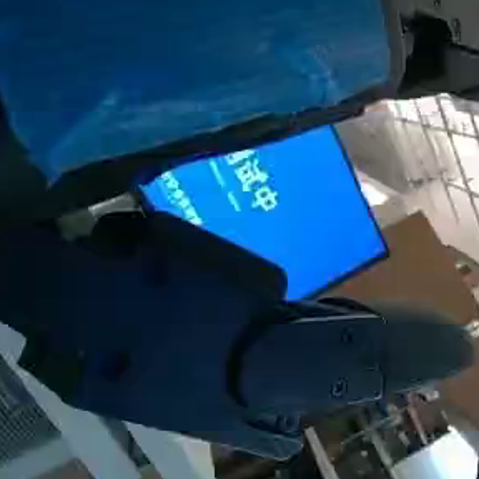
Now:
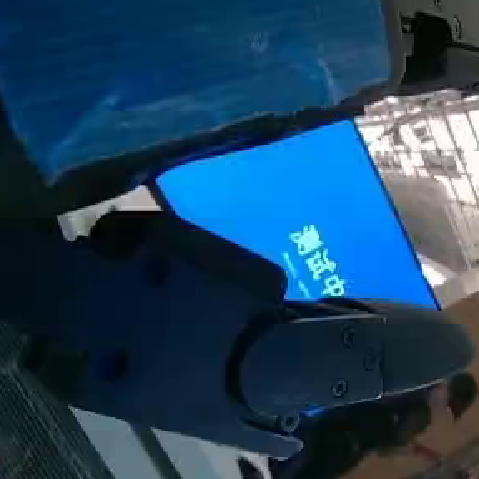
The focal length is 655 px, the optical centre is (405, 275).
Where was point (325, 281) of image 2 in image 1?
[256, 194]
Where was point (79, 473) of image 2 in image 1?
out of view
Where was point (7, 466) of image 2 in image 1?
out of view
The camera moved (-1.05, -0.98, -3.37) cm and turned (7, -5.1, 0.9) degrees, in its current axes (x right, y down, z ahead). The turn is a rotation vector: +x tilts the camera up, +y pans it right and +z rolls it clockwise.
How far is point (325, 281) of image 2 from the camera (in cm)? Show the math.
Same point in image 1: (256, 194)
Lens distortion: small
Without the rotation = (256, 194) rotated by (-7, 5.1, -0.9) degrees = (317, 277)
Parallax in x = 317 - 325 = -8 px, too small to triangulate
Depth ~ 121.2 cm
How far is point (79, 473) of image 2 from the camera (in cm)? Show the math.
Same point in image 1: out of view, so can't triangulate
Depth ~ 119.1 cm
